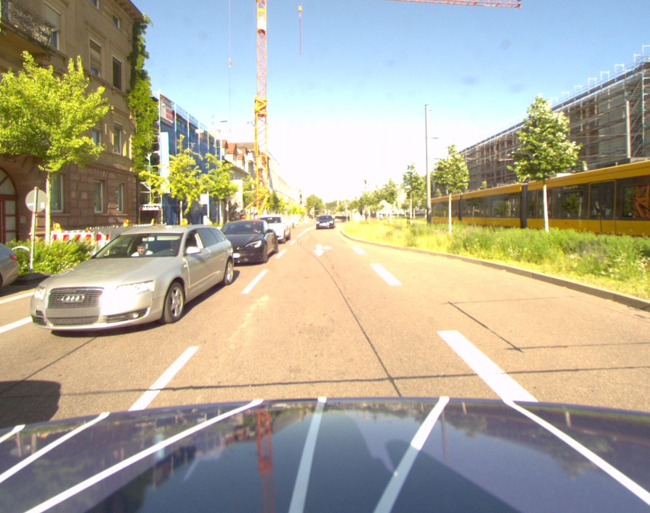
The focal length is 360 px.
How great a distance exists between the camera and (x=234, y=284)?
29.8 feet

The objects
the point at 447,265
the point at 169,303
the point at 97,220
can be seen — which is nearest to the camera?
the point at 169,303

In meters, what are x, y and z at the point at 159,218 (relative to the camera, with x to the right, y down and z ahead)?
(-12.50, -2.90, 26.93)

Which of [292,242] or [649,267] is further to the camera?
[292,242]

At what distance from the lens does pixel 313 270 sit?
10.7 m

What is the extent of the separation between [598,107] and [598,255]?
7170 centimetres

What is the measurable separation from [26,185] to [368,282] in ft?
49.7

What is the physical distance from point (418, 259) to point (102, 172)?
58.1ft

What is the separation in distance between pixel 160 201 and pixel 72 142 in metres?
17.9

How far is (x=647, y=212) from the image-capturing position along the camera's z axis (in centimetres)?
1265

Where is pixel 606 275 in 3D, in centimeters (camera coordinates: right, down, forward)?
(591, 38, 775)

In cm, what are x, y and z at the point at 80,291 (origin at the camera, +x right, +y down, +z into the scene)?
(-318, 44, 473)

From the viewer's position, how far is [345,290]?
8.03m

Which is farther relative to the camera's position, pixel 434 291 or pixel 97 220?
pixel 97 220

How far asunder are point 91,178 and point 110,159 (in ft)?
7.59

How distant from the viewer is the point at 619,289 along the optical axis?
6.93 metres

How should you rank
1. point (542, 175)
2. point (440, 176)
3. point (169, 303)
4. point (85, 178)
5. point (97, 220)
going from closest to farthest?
point (169, 303), point (542, 175), point (85, 178), point (97, 220), point (440, 176)

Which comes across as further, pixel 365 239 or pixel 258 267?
pixel 365 239

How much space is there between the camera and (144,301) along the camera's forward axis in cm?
497

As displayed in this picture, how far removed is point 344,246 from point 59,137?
39.4ft

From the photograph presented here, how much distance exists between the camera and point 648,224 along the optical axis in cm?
1248

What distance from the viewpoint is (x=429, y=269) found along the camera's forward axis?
1010 centimetres

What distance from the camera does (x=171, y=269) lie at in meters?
5.82
